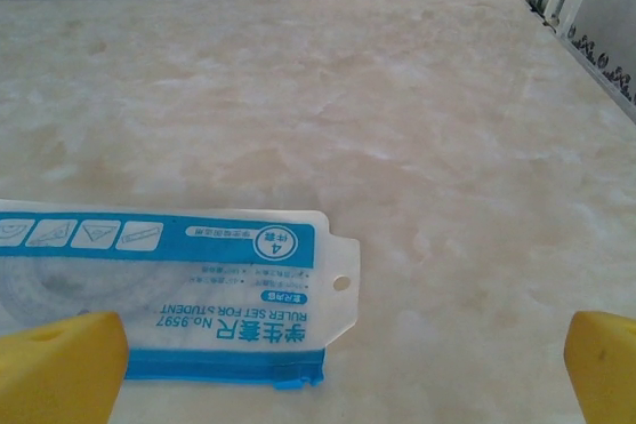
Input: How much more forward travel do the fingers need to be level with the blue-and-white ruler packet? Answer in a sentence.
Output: The fingertips would come level with the blue-and-white ruler packet after a forward move of 0.081 metres.
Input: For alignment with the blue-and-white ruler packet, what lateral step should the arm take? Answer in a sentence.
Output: With respect to the gripper tips, the lateral displacement of the blue-and-white ruler packet is 0.083 metres left.
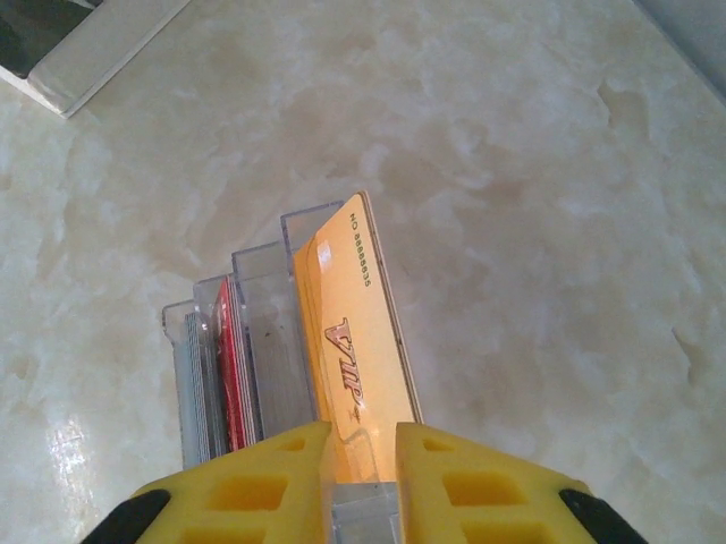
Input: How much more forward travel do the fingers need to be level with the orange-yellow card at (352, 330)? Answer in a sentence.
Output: The fingertips would come level with the orange-yellow card at (352, 330) after a forward move of 0.052 metres.
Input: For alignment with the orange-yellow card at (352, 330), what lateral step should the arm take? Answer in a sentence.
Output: With respect to the gripper tips, the lateral displacement of the orange-yellow card at (352, 330) is 0.004 metres left.
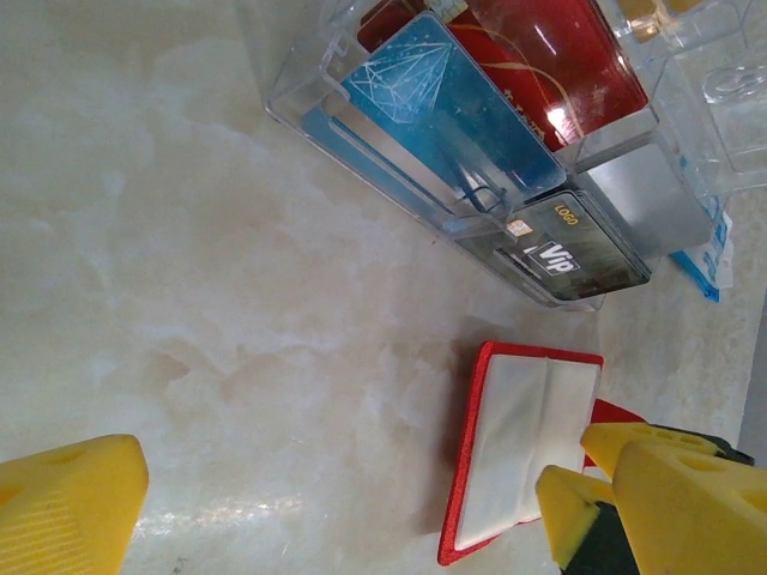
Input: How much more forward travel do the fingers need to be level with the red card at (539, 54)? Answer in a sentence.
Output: The fingertips would come level with the red card at (539, 54) after a forward move of 0.094 metres.
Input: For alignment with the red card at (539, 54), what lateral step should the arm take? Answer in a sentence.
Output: With respect to the gripper tips, the lateral displacement of the red card at (539, 54) is 0.050 metres right.
